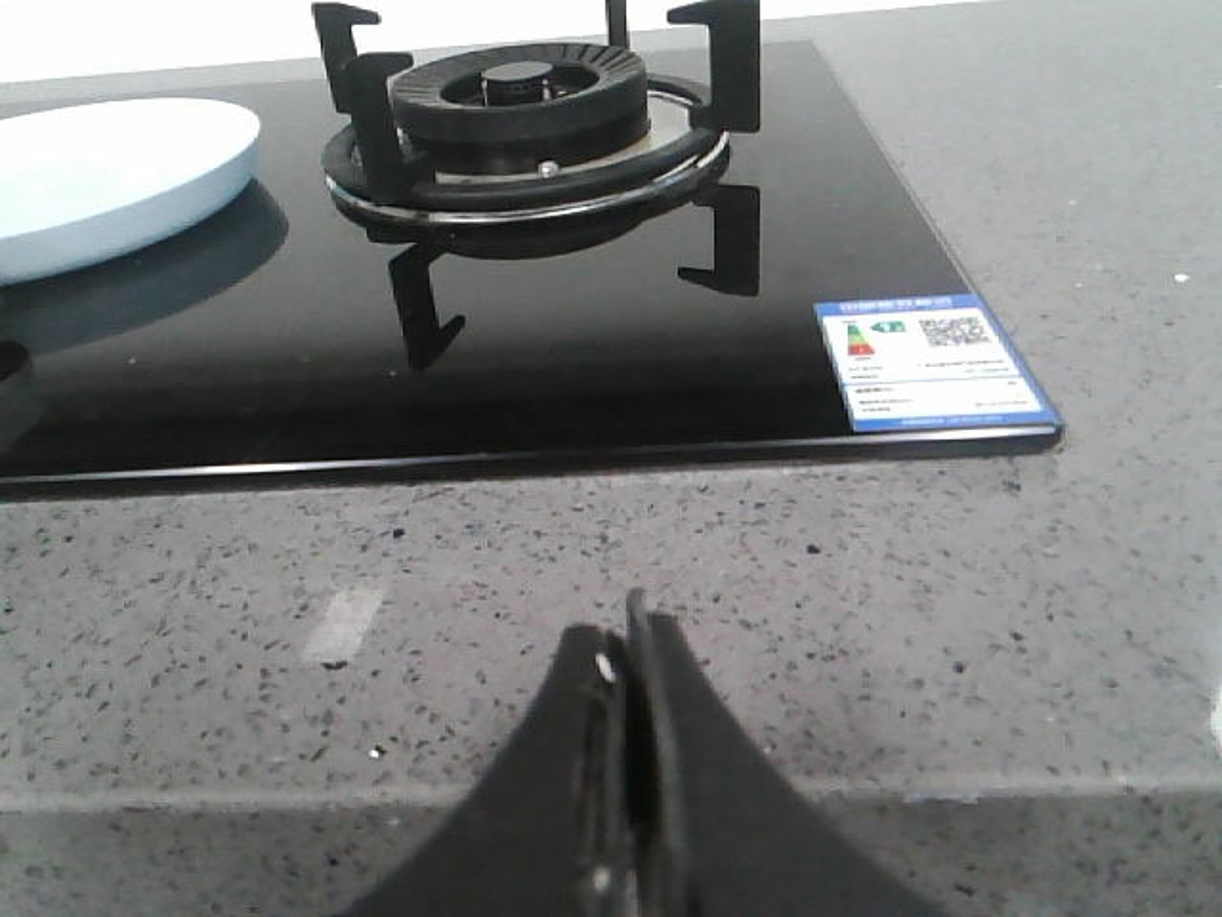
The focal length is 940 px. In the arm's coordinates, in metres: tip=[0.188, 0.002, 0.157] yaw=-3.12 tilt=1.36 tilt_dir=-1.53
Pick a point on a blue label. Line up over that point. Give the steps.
Blue label: at (930, 362)
Spot straight below the gripper: (661, 903)
Gap right in the picture ≈ 0.078 m
Gap up in the picture ≈ 0.134 m
Picture right, in the arm's axes = (cos(yaw), sin(yaw)) = (cos(-3.12), sin(-3.12)) = (-1.000, -0.022)
Picture up, in the arm's axes = (-sin(yaw), cos(yaw)) = (0.022, -1.000)
Move = gap right × picture right + gap up × picture up = 0.078 × (-1.000, -0.022) + 0.134 × (0.022, -1.000) = (-0.075, -0.136) m
Target = tip + move = (0.188, 0.002) + (-0.075, -0.136) = (0.113, -0.134) m
Length of the move = √((-0.075)² + (-0.136)²) = 0.155 m
Lined up before the move (within 0.02 m)? 0.155 ≥ 0.02, so no
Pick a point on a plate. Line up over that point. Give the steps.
Plate: at (107, 182)
Spot straight below the gripper: (661, 903)
Gap right in the picture ≈ -0.226 m
Gap up in the picture ≈ 0.334 m
Picture right, in the arm's axes = (cos(yaw), sin(yaw)) = (cos(-3.12), sin(-3.12)) = (-1.000, -0.022)
Picture up, in the arm's axes = (-sin(yaw), cos(yaw)) = (0.022, -1.000)
Move = gap right × picture right + gap up × picture up = -0.226 × (-1.000, -0.022) + 0.334 × (0.022, -1.000) = (0.233, -0.329) m
Target = tip + move = (0.188, 0.002) + (0.233, -0.329) = (0.421, -0.327) m
Length of the move = √(0.233² + (-0.329)²) = 0.403 m
Lined up before the move (within 0.02 m)? 0.403 ≥ 0.02, so no
